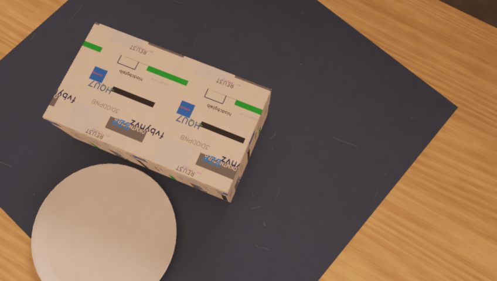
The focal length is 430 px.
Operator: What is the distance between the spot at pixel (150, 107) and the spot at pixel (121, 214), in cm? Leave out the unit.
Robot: 13.2
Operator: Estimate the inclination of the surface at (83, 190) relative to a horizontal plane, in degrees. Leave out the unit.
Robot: 0
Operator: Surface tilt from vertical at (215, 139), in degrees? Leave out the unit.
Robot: 90
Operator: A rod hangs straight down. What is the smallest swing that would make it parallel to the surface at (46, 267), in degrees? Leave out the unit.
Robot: 65
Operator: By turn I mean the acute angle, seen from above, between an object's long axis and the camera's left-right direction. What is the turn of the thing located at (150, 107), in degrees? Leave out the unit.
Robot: 22
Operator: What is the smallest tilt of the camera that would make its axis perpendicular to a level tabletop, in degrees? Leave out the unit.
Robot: 15
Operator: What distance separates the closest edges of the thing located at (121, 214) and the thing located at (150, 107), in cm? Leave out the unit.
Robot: 0.6
